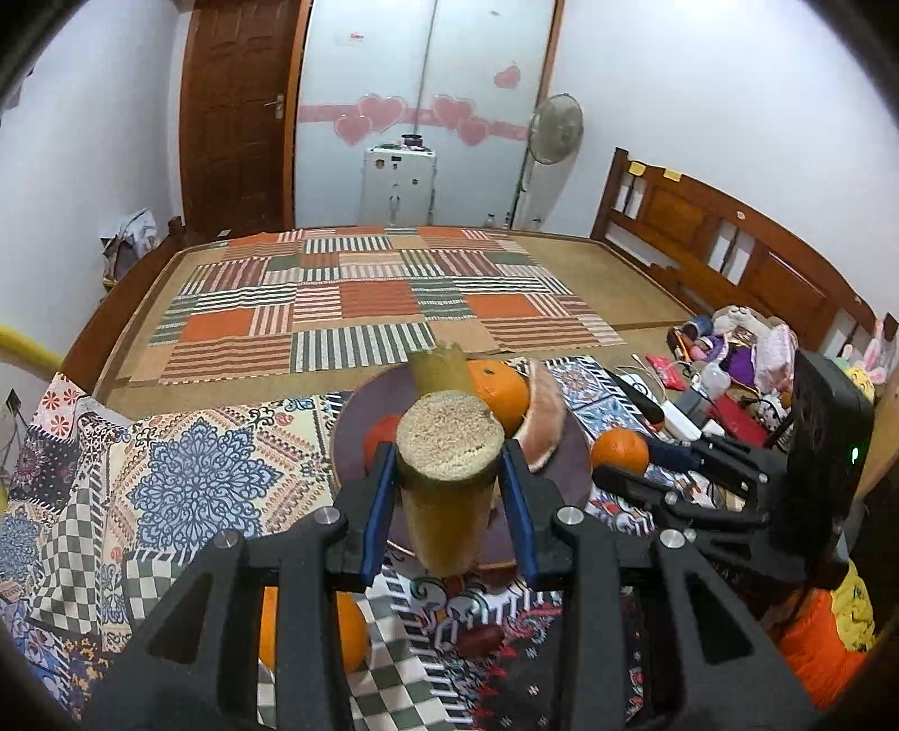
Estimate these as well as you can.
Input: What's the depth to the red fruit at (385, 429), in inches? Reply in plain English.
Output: Around 8.5 in.
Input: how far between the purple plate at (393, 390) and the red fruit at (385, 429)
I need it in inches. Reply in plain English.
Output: About 3.1 in apart.
